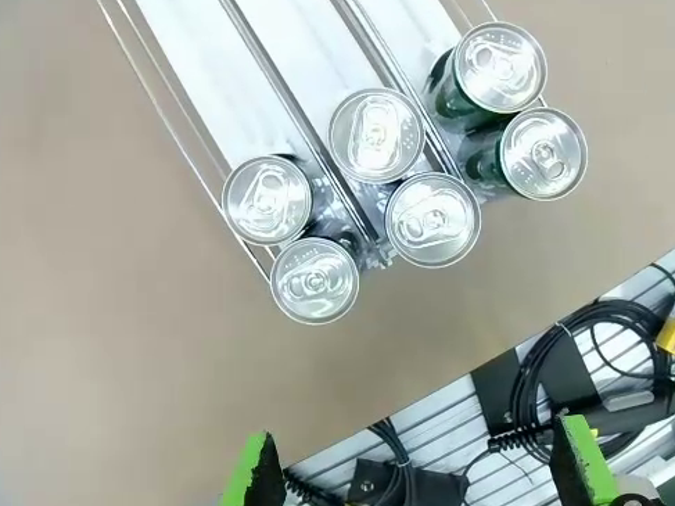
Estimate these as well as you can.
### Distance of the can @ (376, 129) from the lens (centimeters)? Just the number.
25.3

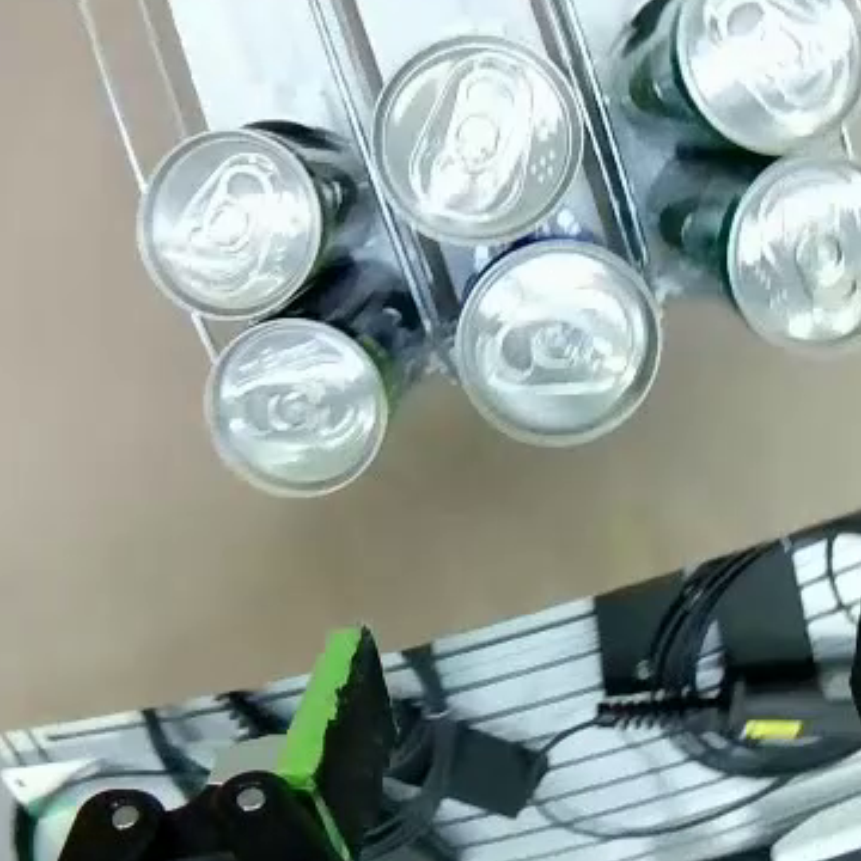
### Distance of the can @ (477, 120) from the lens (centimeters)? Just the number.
20.0

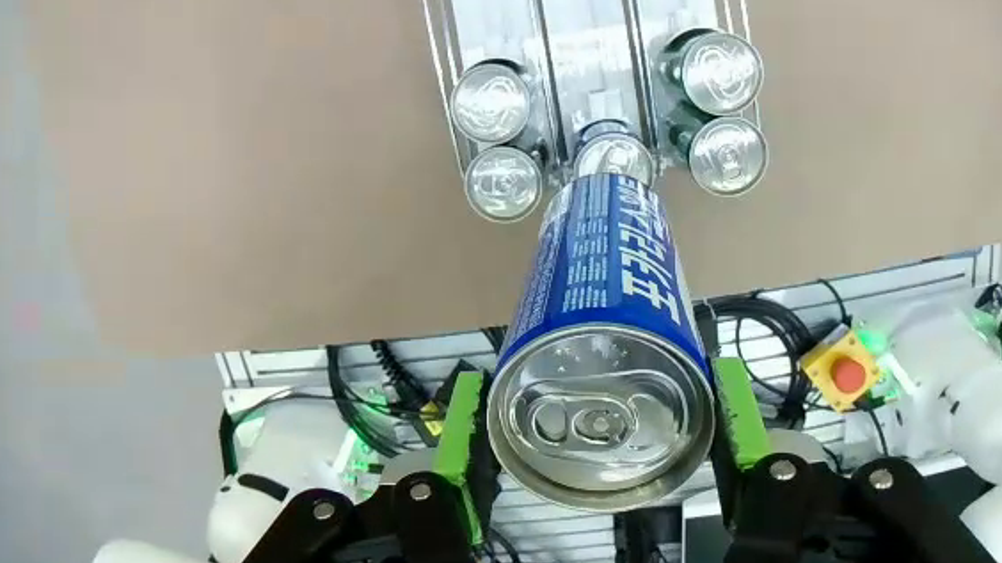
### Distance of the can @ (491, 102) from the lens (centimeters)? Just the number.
41.1

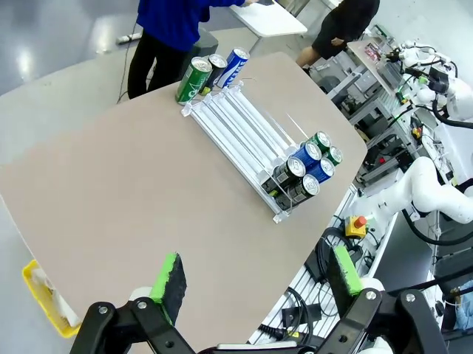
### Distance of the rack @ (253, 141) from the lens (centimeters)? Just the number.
74.2

